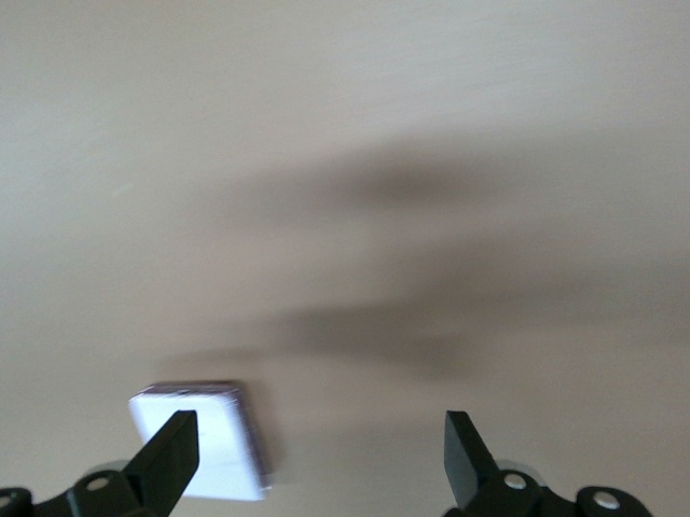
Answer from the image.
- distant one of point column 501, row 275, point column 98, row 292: point column 98, row 292
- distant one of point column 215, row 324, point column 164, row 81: point column 215, row 324
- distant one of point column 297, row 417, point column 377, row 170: point column 297, row 417
